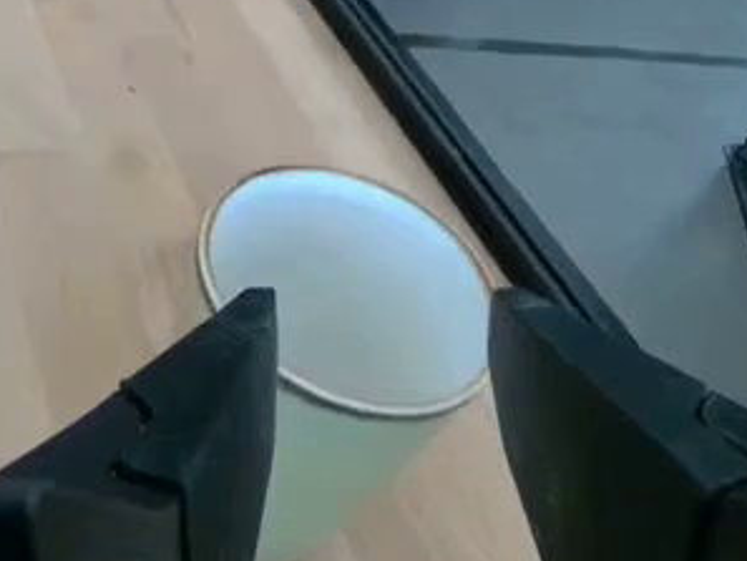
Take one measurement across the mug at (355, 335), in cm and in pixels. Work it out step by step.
Actual size ~ 9.7 cm
Edges: (322, 170), (385, 483)
Apparent size = sqrt((385 - 322)**2 + (483 - 170)**2) = 319 px
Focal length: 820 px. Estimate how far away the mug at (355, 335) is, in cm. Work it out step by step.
Distance = focal length * actual size / apparent size = 820 * 9.7 / 319 = 24.9 cm
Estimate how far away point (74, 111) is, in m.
0.429
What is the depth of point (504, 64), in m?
2.581
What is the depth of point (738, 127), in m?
2.797
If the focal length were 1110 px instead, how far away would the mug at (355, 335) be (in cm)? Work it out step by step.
Distance = focal length * actual size / apparent size = 1110 * 9.7 / 319 = 33.8 cm
